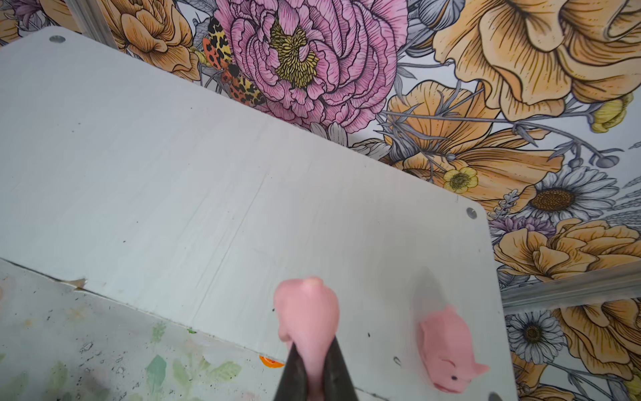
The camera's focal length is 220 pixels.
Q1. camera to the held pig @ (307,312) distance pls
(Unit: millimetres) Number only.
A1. 82

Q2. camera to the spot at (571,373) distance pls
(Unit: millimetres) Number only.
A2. 439

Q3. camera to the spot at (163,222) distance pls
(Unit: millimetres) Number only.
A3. 166

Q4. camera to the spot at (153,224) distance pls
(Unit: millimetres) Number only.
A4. 164

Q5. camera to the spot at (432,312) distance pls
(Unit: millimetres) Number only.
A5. 181

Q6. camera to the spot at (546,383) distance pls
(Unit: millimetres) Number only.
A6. 468

